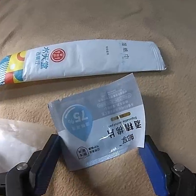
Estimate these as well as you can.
How far off is the alcohol pad sachet located at (97,126) from the surface at (156,3)? In centimetres, please. Reply in plain English.

My estimate is 23.2 centimetres.

whether the alcohol pad sachet located at (97,126) is farther from the viewer than the surface at (68,87)

no

Calculate the distance from the surface at (117,147) to the surface at (68,87). In centimetres, please. Reply in plain English.

Somewhere around 7.9 centimetres.

Does the surface at (102,141) lie farther from the camera than the surface at (156,3)?

no

Report the depth value at the surface at (108,61). In centimetres, please. Reply in plain English.

I'd say 14.3 centimetres.

Quick check: how far is the surface at (116,31) from the surface at (102,141)? In centimetres, please. Reply in plain English.

Just about 13.9 centimetres.

